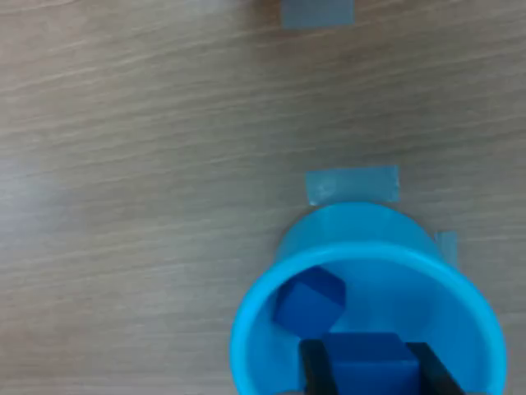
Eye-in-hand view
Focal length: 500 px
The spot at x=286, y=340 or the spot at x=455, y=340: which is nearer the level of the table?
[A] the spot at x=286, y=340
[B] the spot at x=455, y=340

A

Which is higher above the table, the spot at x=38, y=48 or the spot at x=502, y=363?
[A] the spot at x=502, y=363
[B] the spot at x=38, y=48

A

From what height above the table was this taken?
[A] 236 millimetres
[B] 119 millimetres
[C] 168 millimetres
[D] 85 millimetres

A

